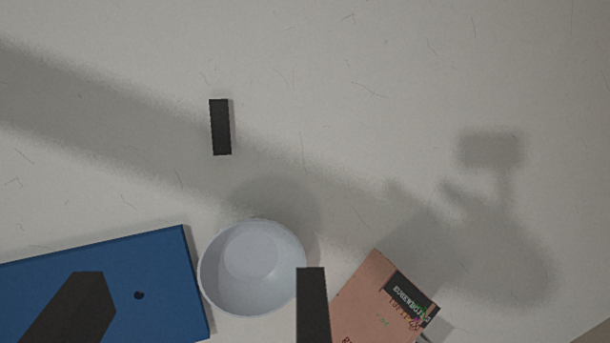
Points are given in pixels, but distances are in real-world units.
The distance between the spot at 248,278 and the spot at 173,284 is 8.5 centimetres.
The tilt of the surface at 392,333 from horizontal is 70°.
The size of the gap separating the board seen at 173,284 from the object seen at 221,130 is 8.8 centimetres.
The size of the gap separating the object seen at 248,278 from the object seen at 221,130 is 7.2 centimetres.
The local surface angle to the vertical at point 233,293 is 43°.
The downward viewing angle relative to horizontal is 72°.
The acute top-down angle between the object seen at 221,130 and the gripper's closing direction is 89°.
